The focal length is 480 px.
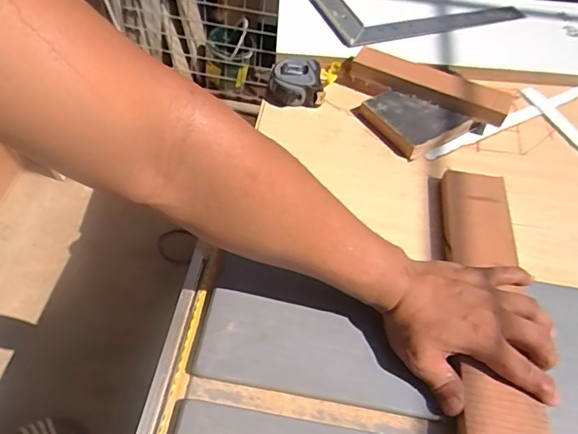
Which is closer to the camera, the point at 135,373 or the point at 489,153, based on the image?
the point at 489,153

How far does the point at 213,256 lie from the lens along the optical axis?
0.489m

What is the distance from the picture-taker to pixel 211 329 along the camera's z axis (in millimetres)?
431

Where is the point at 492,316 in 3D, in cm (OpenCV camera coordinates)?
(16.8, 8.3, 39.9)

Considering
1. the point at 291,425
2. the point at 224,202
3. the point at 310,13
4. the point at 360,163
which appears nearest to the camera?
the point at 224,202

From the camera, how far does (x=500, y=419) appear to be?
15.02 inches

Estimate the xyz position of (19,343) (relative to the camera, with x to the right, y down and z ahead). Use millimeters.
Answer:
(-691, 324, 1186)

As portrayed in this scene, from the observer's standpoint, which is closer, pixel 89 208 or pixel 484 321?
pixel 484 321

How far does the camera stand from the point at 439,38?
0.739 meters

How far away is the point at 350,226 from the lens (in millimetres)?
383

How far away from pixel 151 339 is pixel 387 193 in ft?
3.090

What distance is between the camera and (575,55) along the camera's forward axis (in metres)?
0.701

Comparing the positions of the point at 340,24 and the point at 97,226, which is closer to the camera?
the point at 340,24

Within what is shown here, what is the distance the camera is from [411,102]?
0.628m

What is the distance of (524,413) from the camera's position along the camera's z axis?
1.267 ft

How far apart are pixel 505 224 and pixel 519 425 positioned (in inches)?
8.25

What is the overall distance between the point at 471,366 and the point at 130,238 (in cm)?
124.7

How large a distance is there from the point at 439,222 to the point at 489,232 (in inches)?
2.08

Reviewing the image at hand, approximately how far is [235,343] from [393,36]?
53.2 cm

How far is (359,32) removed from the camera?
737mm

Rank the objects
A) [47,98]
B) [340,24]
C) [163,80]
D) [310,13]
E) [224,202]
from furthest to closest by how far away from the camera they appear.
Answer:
[310,13], [340,24], [224,202], [163,80], [47,98]

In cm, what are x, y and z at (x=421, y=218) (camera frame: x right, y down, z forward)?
(14.6, 0.1, 53.1)

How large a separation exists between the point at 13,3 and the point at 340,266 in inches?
10.67
